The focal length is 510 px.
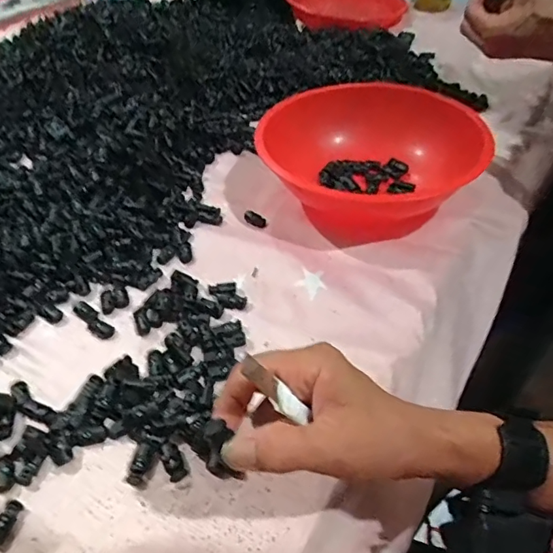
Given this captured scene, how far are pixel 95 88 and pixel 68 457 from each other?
510 mm

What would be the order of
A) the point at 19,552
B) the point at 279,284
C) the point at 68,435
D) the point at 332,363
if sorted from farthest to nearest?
the point at 279,284 → the point at 68,435 → the point at 19,552 → the point at 332,363

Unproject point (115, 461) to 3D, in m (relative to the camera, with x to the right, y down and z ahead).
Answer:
(-0.118, 0.136, 0.372)

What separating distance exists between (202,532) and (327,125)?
45.5 centimetres

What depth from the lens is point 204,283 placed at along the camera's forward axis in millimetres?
494

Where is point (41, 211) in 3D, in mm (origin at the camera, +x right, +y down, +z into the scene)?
(-263, -73, 568)

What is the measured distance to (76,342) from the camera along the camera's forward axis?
0.457m

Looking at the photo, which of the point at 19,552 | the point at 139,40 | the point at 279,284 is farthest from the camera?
the point at 139,40

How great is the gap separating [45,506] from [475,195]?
51.0 cm

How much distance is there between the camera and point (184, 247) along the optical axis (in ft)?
1.758

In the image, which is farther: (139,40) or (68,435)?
(139,40)

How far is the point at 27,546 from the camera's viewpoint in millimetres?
333

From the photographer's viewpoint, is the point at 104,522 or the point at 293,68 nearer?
the point at 104,522

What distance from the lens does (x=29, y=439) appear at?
1.239 feet

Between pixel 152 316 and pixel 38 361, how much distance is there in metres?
0.105

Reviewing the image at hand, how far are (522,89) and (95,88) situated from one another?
63.8 centimetres

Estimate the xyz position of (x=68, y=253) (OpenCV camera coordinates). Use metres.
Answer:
(-0.208, -0.023, 0.509)

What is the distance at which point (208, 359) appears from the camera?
429 mm

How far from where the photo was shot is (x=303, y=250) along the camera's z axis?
522 millimetres

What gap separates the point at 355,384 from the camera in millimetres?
285

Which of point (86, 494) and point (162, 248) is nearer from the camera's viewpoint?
point (86, 494)

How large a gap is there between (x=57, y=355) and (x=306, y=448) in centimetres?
28.7

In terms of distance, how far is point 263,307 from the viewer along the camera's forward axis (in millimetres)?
476
